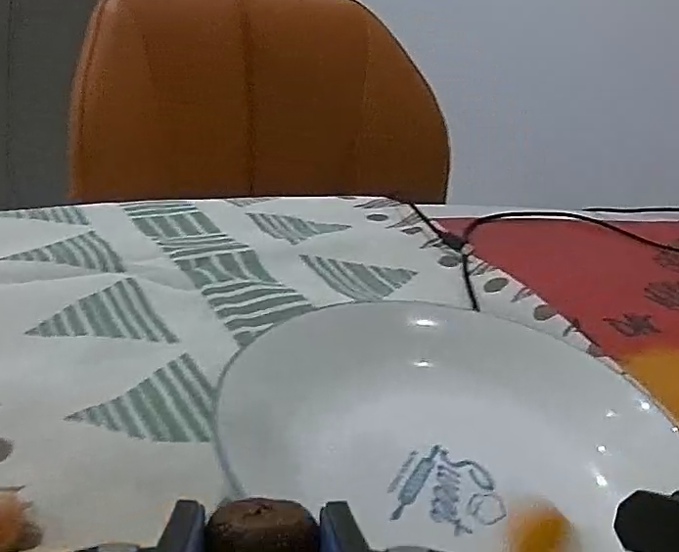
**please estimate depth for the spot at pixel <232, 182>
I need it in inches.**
About 32.1in

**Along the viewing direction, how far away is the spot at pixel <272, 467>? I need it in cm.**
About 25.7cm

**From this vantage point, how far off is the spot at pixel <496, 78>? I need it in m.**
About 1.221m

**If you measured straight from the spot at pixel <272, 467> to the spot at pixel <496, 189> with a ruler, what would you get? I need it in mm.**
About 1068mm

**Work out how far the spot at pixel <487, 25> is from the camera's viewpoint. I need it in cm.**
About 122.3cm

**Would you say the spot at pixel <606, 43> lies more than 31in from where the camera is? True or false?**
True

